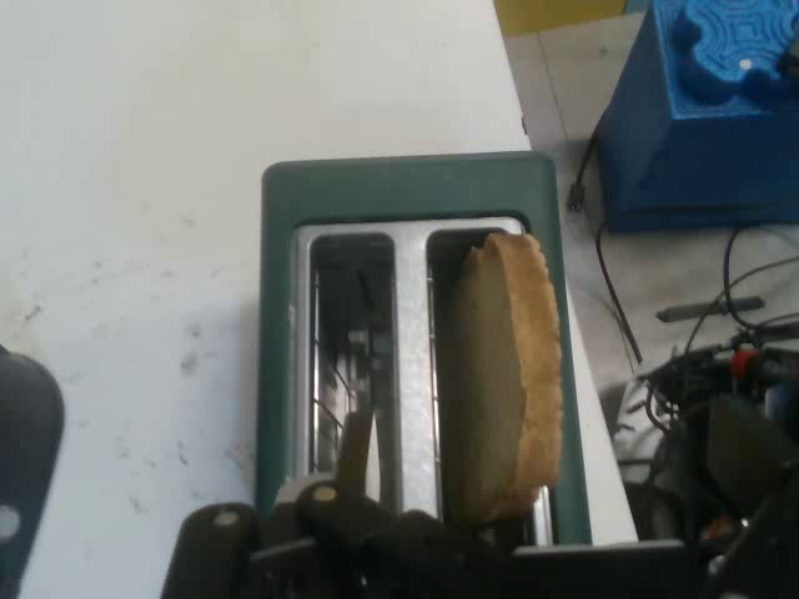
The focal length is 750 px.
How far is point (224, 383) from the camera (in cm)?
45.5
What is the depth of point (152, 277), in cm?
47.6
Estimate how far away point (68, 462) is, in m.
0.44
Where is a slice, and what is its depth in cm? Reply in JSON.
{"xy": [501, 348], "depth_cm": 26.6}
